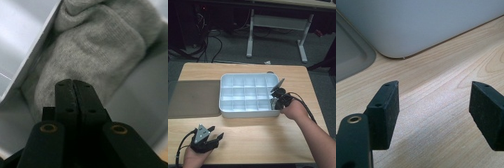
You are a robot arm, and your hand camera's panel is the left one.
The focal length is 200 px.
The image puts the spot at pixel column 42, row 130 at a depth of 0.066 m.
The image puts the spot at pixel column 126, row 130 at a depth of 0.071 m.
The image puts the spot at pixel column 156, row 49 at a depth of 0.107 m.
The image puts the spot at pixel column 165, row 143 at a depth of 0.075 m.
